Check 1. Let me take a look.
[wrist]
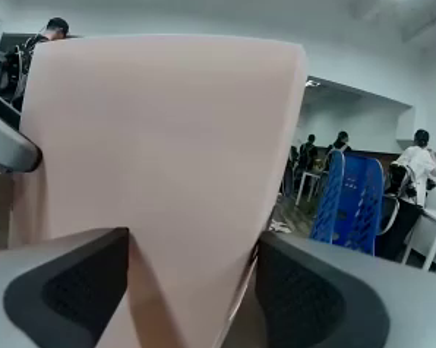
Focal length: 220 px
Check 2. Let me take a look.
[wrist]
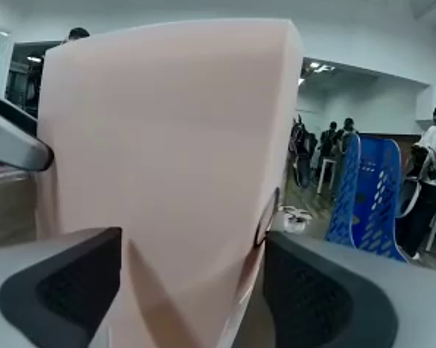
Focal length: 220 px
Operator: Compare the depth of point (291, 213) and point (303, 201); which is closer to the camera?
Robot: Point (291, 213) is nearer.
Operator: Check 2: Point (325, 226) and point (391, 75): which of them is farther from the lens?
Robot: The more distant is point (391, 75).
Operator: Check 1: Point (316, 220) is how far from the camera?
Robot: That's 494 mm.
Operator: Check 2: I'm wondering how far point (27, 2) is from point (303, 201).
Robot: Around 7091 mm.
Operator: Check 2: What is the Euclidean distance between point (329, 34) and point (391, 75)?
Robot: That's roughly 1027 mm.
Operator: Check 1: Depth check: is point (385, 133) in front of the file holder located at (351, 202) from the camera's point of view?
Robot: No.
